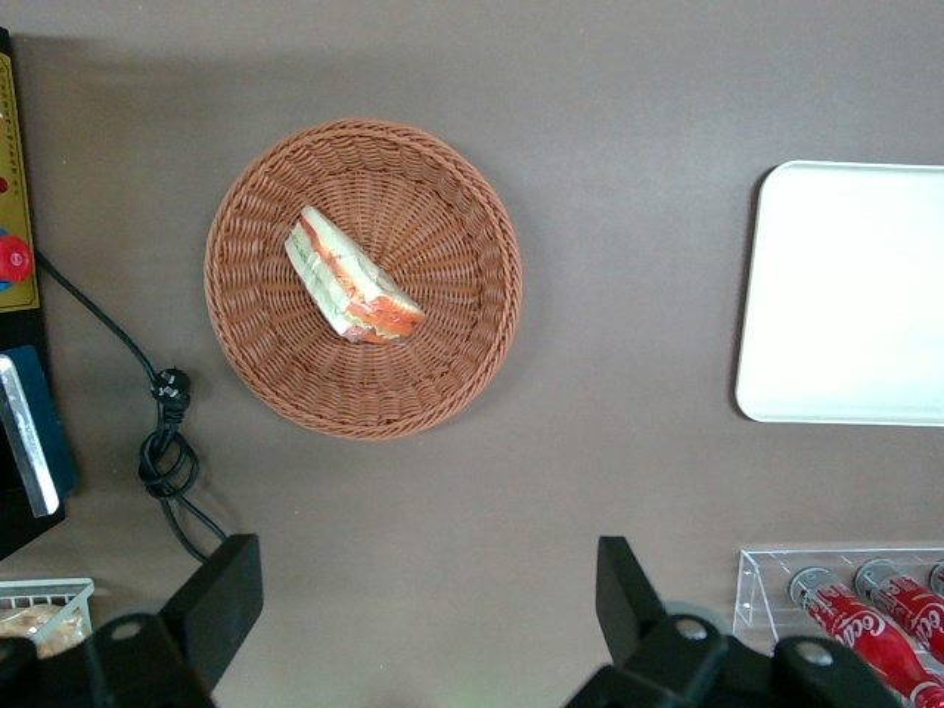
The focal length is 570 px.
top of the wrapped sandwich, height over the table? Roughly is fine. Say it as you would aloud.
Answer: Thirteen centimetres.
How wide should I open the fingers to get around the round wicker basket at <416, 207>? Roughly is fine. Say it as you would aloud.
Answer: Twenty-nine centimetres.
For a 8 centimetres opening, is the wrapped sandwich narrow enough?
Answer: Yep.
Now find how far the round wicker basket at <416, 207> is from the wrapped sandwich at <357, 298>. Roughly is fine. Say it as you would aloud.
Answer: Fourteen centimetres.
